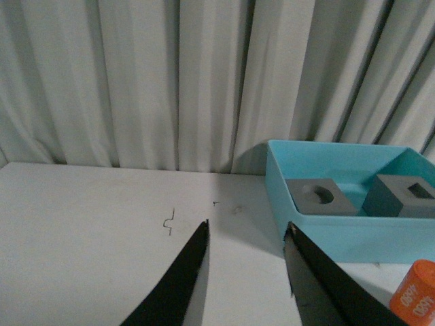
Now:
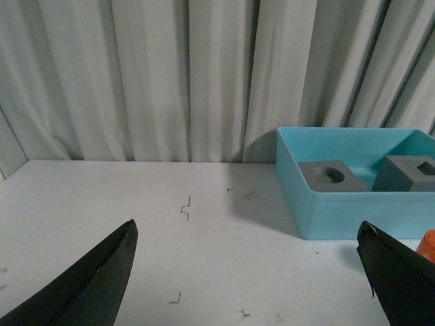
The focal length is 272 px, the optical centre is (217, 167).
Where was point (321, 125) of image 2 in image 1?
[313, 138]
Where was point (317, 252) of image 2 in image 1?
hidden
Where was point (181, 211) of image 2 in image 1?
[164, 225]
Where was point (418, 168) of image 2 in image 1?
[409, 189]
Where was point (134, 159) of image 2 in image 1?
[120, 165]
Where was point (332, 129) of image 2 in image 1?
[323, 144]
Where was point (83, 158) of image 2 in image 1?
[66, 162]
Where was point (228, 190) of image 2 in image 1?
[215, 203]
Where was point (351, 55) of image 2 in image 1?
[347, 69]
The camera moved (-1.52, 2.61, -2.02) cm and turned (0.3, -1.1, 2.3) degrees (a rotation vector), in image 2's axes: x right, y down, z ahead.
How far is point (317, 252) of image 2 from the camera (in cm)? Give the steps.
Match in image 1: hidden, so can't triangulate
Depth by eye ≈ 42.2 cm
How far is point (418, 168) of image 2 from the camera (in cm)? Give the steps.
Match in image 1: (409, 189)
Lens distortion: small
Corrected for the turn = (409, 189) rotated by (-0.3, 1.1, -2.3) degrees = (418, 183)
Shift in y = 183 - 168 = 15 px
Pixels from centre = 183 - 167 = 16 px
Depth = (focal length · move down - pixels from centre · move ahead) / shift = (272 · 2.61 - 16 · (-2.02)) / 15 = (709.92 - (-32.32)) / 15 = 742.24 / 15 = 49.5 cm
